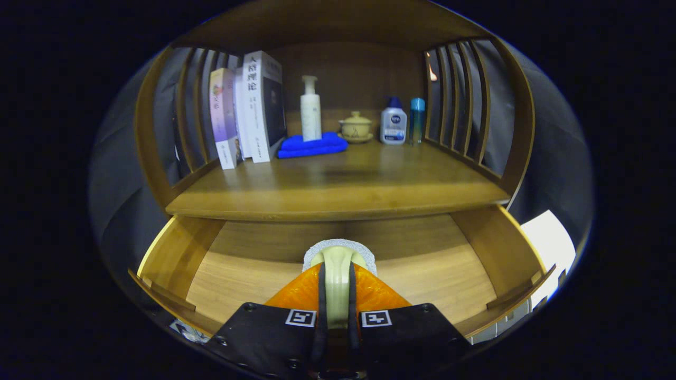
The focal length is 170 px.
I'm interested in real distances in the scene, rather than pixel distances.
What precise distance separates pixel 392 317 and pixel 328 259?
84 mm

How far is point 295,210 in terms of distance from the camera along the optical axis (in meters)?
0.163

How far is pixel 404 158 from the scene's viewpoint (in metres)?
0.291

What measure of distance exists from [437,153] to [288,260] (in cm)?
36.5

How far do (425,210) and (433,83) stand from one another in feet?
1.355

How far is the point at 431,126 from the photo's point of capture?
0.388m

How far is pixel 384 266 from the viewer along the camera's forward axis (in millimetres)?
211

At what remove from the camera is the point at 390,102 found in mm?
316

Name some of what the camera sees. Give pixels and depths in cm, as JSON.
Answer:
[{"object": "bench", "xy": [369, 184], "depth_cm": 20.5}, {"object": "open drawer", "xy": [433, 275], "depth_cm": 18.8}, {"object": "cream-handled brush", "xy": [338, 263], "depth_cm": 13.1}]

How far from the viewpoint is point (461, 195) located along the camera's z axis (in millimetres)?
179

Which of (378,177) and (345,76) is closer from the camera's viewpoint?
(378,177)

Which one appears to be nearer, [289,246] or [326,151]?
[289,246]

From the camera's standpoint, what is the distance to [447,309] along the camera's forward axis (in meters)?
0.136

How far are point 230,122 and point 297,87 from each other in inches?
8.46

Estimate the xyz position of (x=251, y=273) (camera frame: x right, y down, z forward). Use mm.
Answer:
(-133, 128, 205)

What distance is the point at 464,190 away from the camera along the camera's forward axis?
7.37 inches

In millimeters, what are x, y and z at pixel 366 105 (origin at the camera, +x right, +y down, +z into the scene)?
(62, -270, 386)

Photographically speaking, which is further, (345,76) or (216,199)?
(345,76)
